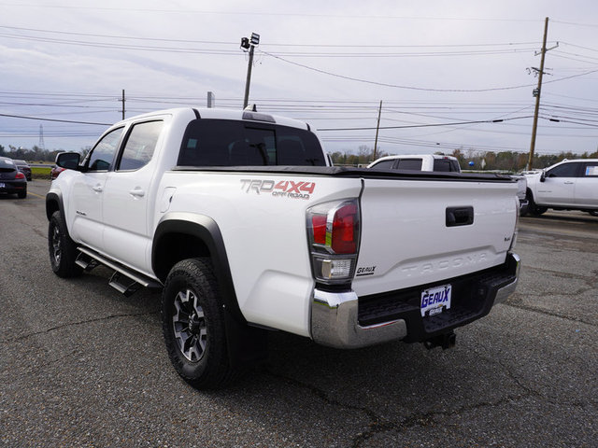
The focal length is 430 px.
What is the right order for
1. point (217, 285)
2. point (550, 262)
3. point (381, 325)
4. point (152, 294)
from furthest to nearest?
point (550, 262) → point (152, 294) → point (217, 285) → point (381, 325)

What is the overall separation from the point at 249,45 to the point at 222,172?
2214 centimetres

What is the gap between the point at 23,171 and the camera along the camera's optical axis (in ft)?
95.0

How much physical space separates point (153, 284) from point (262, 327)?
1.41m

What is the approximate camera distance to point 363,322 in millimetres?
2170

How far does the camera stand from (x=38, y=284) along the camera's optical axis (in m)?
5.09

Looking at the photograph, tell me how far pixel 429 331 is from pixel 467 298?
0.61 meters

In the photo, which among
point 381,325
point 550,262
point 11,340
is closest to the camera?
point 381,325

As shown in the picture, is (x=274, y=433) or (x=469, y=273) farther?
(x=469, y=273)

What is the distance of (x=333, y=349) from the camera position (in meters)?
3.49

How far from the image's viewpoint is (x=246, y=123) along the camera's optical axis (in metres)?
3.83

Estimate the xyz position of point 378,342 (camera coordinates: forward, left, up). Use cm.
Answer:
(222, -41, -61)

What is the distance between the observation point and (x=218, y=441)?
2.29 m

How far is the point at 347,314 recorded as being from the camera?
81.0 inches

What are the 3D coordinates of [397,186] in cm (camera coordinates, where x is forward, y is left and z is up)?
(227, -52, 20)

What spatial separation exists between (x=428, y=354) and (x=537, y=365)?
0.81 meters

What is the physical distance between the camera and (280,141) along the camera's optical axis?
4043mm

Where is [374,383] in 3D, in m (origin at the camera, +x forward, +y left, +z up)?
(2.96, -0.51, -1.09)

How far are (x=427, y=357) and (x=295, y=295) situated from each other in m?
1.73

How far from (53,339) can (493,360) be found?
352 centimetres

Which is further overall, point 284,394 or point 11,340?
point 11,340

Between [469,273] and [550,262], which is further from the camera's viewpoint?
[550,262]

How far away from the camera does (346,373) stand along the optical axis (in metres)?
3.08
